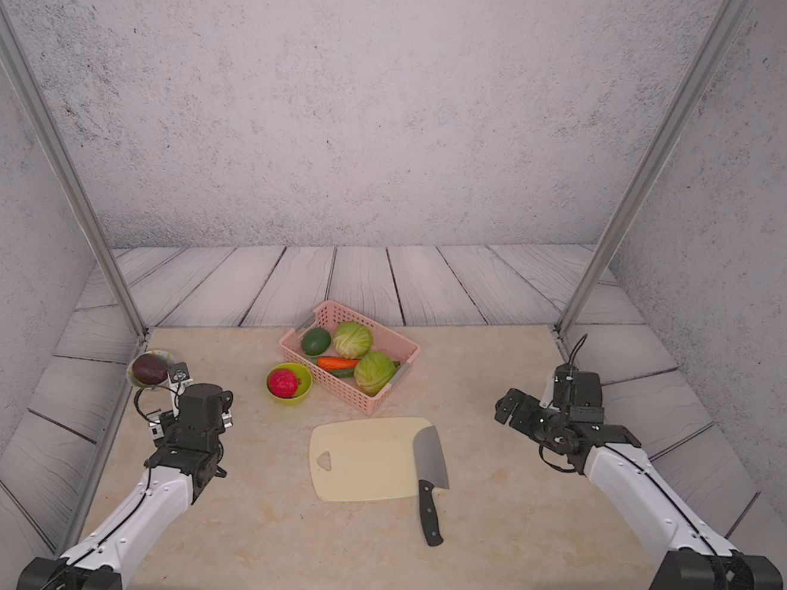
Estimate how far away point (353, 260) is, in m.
1.112
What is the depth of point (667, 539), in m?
0.451
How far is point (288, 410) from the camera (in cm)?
106.2
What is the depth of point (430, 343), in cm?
121.2
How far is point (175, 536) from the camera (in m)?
0.879
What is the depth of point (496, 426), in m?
1.033
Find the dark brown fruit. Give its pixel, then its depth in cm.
(149, 369), 106.5 cm
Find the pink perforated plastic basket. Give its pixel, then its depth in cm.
(343, 393), 104.9 cm
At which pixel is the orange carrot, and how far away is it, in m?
(325, 362), 1.112 m
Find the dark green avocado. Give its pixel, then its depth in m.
(315, 342), 1.145 m
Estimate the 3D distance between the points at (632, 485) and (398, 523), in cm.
46.1
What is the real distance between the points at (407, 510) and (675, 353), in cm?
61.2
